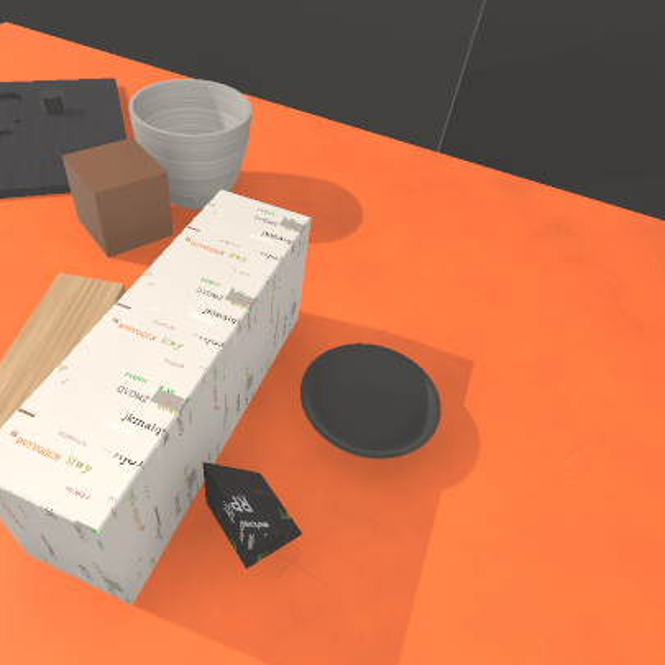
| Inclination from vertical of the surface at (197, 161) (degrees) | 8 |
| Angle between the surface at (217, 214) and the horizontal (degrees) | 0 |
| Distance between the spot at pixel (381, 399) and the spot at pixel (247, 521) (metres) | 0.132 |
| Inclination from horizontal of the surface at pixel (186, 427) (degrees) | 90 |
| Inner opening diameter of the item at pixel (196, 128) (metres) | 0.088 |
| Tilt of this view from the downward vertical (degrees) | 44 |
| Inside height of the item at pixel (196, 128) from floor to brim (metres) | 0.065 |
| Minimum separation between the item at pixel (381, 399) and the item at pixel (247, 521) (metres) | 0.040 |
